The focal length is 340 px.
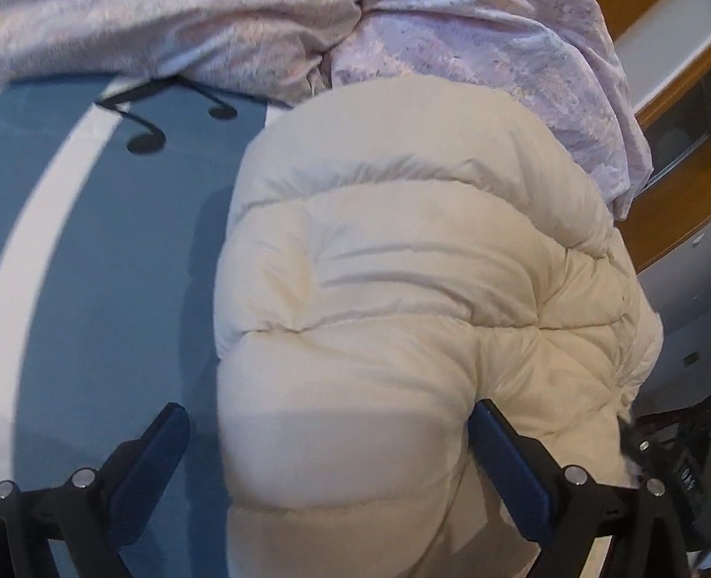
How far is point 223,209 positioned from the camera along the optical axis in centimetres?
16.9

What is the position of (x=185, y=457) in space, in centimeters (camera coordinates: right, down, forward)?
(-6.3, 6.3, 10.3)

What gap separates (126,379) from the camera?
10.5 cm

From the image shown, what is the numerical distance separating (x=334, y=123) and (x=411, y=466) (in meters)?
0.116

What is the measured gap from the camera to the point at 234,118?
214 mm

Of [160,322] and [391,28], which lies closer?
[160,322]

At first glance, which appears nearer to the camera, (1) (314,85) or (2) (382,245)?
(2) (382,245)

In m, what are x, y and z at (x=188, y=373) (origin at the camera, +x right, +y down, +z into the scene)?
(-0.067, 0.033, 0.120)

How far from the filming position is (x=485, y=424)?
0.091m

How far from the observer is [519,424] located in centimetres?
10.7

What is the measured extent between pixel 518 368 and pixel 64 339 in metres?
0.175

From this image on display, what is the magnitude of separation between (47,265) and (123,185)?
6.1 centimetres

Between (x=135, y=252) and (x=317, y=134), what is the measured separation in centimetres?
9.6

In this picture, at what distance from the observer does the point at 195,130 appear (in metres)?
0.187

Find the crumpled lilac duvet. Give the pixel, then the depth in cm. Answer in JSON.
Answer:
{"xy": [469, 38], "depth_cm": 22.9}

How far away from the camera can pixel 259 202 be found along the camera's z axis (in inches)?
4.55

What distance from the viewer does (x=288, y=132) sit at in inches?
4.70

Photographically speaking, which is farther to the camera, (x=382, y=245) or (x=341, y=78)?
(x=341, y=78)
